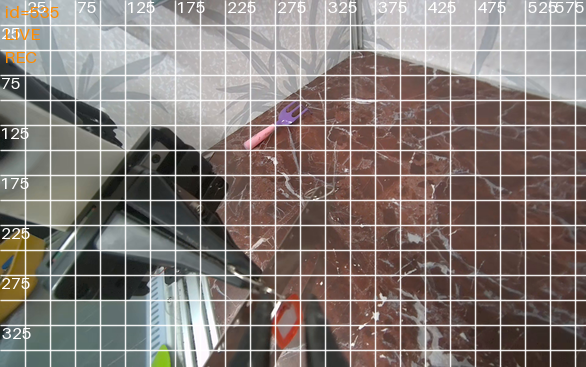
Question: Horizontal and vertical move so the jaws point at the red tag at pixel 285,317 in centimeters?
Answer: Adjust 0.1 centimetres right and 2.1 centimetres down.

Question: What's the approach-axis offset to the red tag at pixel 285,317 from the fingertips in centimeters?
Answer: 0.7 centimetres ahead.

